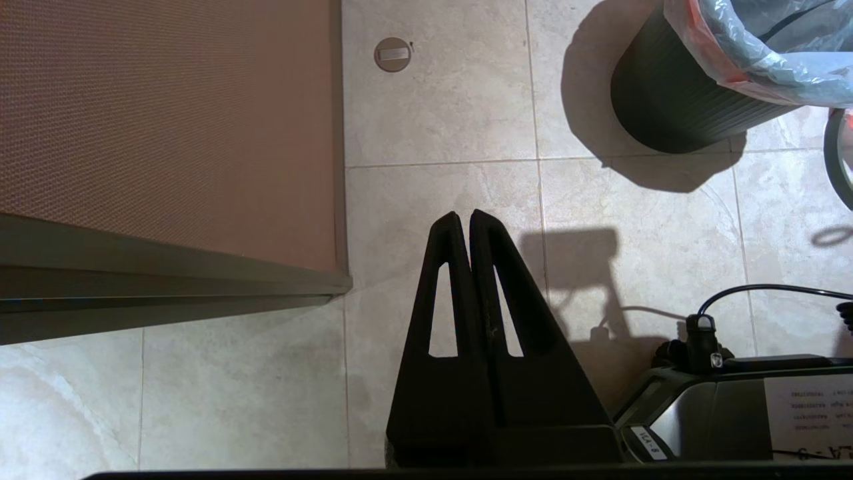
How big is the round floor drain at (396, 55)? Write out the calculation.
Real size ~ 5.9 cm
Edge pixels: (374, 55), (410, 55)
Apparent size = 410 - 374 = 36 px
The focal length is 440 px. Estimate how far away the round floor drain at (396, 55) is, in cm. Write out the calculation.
Distance from the camera = focal length * real size / apparent size = 440 * 5.9 / 36 = 72.1 cm
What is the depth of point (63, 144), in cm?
15.7
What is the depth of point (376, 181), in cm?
68.8
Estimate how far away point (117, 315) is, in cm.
20.9
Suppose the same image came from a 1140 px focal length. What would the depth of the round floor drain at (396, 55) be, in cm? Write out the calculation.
Distance from the camera = focal length * real size / apparent size = 1140 * 5.9 / 36 = 186.8 cm
